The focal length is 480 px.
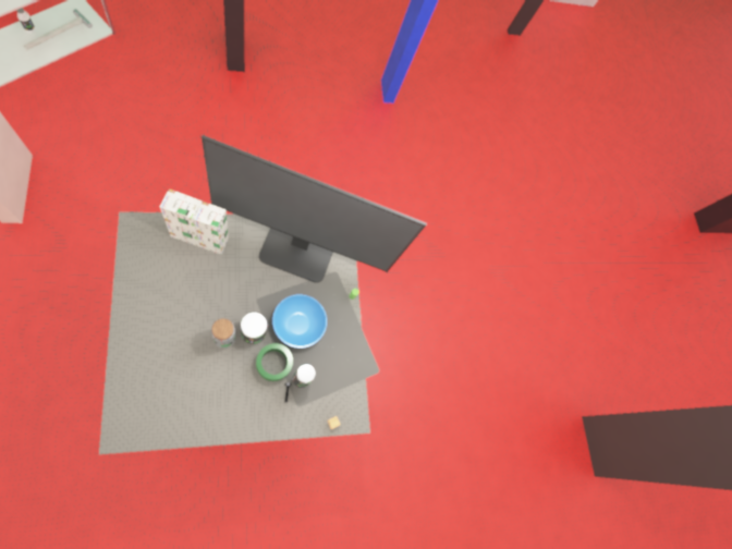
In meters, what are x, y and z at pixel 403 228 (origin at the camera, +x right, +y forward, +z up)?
(0.095, 1.230, 0.117)

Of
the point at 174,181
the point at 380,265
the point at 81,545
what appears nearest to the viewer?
the point at 380,265

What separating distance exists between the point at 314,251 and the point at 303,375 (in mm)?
436

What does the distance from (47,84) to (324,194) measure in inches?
73.10

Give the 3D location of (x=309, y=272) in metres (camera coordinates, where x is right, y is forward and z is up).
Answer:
(-0.181, 1.551, 0.005)

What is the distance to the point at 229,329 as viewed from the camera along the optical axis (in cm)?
131.4

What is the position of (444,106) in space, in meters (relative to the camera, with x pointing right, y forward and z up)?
(0.440, 2.720, 0.940)

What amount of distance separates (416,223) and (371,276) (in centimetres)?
110.7

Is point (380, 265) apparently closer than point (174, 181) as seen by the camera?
Yes

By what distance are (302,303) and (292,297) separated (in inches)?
1.60

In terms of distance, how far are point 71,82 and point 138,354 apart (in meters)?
1.625

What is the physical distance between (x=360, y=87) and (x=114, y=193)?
4.465 ft

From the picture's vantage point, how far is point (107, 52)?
2.347 metres

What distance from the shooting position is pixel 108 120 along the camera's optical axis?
2235mm

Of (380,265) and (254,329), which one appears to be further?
(380,265)

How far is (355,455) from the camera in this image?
2011 millimetres

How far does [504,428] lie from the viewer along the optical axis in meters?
2.198

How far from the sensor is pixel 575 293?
2.517 meters

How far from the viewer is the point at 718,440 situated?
1644 millimetres

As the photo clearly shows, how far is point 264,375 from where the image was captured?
1380 mm

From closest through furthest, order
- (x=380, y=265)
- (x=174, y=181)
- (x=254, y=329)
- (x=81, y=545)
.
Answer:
1. (x=254, y=329)
2. (x=380, y=265)
3. (x=81, y=545)
4. (x=174, y=181)

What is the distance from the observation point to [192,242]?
148.6 cm
